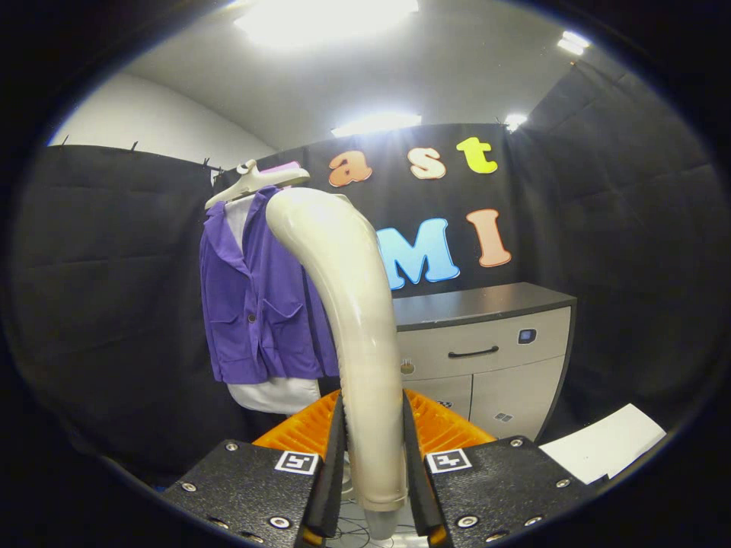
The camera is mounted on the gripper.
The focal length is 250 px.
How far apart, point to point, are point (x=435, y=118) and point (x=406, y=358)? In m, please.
3.263
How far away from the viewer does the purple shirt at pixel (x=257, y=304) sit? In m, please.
0.591
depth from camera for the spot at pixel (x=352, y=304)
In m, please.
0.117
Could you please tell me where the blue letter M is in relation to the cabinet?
The blue letter M is on the black backdrop above the cabinet.
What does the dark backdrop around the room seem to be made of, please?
Black fabric
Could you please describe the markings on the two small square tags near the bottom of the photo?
They are black and white square patterns, like printed fiducial markers.
